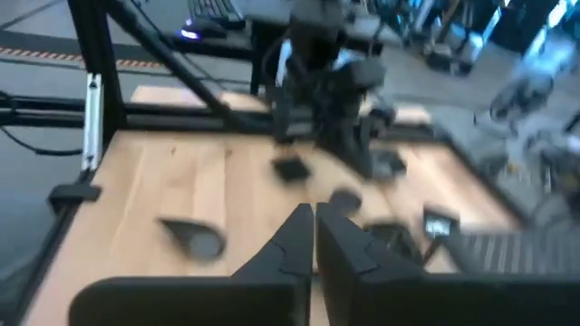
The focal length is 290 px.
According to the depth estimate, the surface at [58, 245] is 0.35 m from the camera.
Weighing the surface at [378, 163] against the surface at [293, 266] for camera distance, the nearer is the surface at [293, 266].
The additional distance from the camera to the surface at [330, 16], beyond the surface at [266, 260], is 0.27 m.
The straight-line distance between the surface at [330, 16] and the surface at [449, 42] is 4.42 m.
